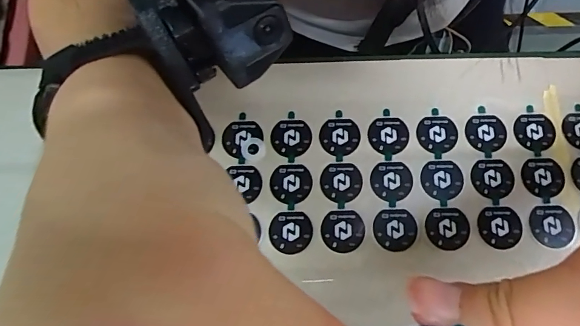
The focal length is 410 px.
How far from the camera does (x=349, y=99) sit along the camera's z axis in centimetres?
24.2

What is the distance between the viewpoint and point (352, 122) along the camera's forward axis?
241mm

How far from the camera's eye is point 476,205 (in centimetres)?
22.4

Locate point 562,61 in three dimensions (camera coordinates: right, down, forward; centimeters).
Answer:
(17.1, -6.3, 23.5)

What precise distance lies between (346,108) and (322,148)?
0.094 feet

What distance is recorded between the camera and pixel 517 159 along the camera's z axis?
0.227m

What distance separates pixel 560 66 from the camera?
23.5 cm

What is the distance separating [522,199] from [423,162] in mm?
59

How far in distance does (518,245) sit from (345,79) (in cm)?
13.6

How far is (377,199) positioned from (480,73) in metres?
0.102

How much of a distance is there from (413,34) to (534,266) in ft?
0.674

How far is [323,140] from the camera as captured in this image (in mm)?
241

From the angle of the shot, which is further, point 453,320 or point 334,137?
point 334,137

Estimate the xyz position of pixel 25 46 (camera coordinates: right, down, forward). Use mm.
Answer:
(-329, -148, 534)

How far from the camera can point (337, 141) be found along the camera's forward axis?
240 millimetres

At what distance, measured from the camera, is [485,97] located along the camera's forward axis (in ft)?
0.775

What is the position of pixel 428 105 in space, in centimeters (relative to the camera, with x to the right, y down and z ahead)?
(8.5, -3.5, 23.9)

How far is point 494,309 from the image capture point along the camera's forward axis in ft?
0.285

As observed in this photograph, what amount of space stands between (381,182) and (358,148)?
2.4 centimetres

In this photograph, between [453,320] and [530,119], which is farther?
[530,119]
